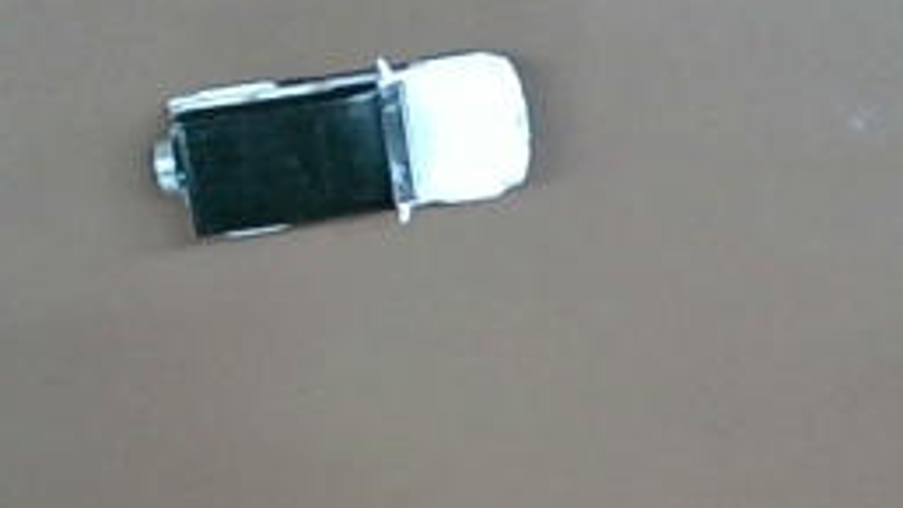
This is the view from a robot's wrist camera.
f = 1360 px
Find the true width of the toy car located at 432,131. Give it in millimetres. 47 mm
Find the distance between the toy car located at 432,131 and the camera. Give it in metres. 0.488 m
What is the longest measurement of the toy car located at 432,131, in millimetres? 134 mm
